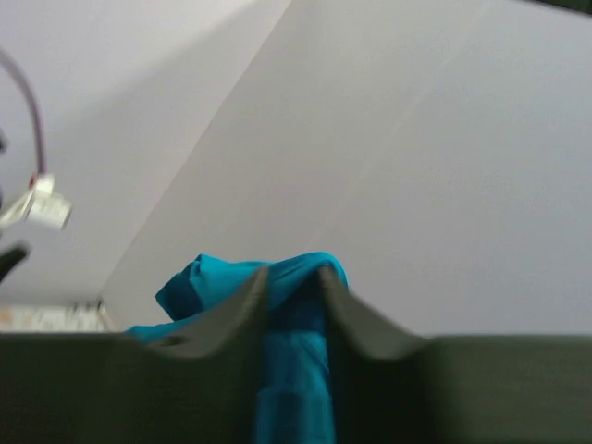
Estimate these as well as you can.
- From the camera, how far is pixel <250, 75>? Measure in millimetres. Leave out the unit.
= 797
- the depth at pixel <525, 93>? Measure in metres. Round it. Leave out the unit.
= 0.54
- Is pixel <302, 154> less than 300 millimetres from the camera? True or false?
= False.
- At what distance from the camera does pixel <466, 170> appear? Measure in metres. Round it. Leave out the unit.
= 0.56
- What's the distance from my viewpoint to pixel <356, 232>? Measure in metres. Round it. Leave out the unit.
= 0.62
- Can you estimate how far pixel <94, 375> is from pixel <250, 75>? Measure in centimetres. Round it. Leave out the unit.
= 84
